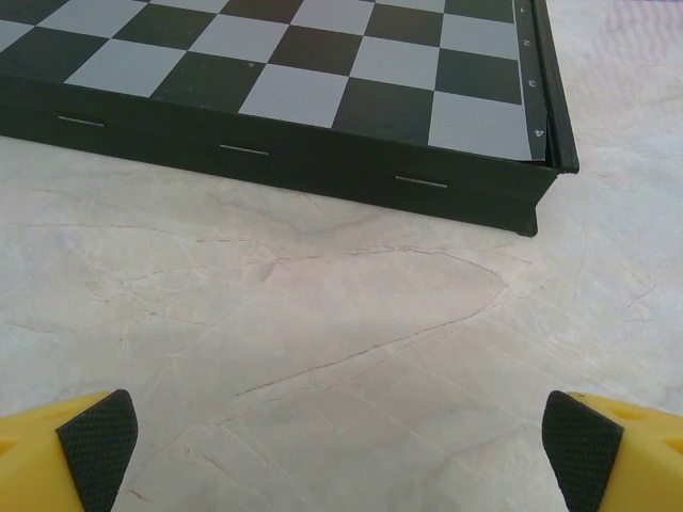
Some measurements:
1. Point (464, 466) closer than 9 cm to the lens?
No.
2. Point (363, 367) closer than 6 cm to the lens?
No.
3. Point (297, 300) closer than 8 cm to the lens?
No.
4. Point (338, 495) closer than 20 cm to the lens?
Yes.
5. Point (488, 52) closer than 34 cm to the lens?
Yes.
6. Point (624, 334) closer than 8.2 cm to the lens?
No.
